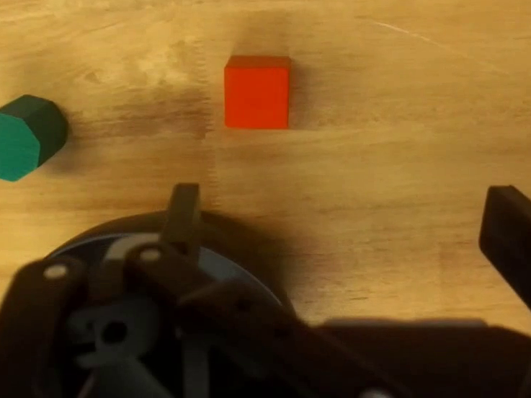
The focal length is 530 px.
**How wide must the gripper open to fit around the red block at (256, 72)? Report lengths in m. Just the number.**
0.032

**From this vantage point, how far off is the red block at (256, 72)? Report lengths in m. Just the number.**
0.261

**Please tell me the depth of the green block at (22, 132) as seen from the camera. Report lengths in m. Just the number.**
0.275

